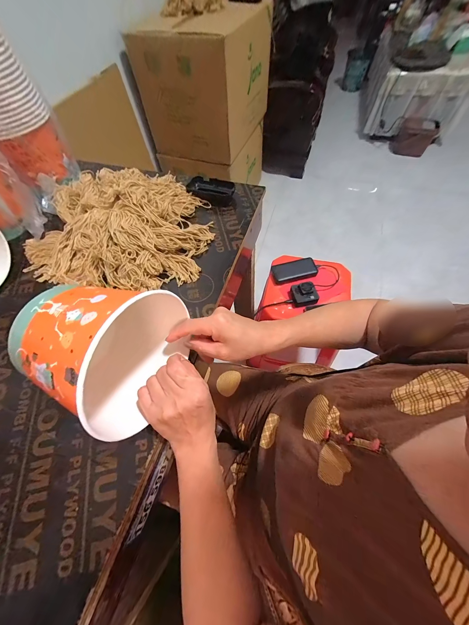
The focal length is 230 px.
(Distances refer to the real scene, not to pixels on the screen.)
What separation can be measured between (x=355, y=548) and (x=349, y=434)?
3.60 inches

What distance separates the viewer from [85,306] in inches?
8.85

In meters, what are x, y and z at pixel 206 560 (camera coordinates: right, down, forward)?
(-0.029, 0.263, 0.243)

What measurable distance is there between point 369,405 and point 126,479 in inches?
11.60

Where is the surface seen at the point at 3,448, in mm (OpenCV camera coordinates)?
(-302, 177, 300)

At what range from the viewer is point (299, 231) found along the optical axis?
158.5 cm

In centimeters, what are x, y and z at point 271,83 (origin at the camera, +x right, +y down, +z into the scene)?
(25.8, -158.9, 159.6)

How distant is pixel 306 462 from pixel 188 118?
1.261 metres

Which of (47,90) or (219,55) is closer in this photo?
(219,55)

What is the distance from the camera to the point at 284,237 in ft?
5.195

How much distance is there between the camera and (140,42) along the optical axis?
2.668 ft

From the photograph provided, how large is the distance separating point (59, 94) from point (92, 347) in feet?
6.675

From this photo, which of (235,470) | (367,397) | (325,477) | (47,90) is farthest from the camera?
(47,90)

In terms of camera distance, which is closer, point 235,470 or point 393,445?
point 393,445

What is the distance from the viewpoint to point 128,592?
507 mm

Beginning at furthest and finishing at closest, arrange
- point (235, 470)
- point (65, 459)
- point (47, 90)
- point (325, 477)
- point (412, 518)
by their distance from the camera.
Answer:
point (47, 90)
point (235, 470)
point (65, 459)
point (325, 477)
point (412, 518)

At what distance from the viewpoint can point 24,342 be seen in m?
0.231

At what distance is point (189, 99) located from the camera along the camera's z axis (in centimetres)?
89.0

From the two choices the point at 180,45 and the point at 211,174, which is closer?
the point at 180,45

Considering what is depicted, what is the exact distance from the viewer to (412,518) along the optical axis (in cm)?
15.7

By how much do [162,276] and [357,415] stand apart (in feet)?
1.194

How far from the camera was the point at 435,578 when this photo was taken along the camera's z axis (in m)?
0.133

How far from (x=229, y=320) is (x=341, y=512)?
211 mm
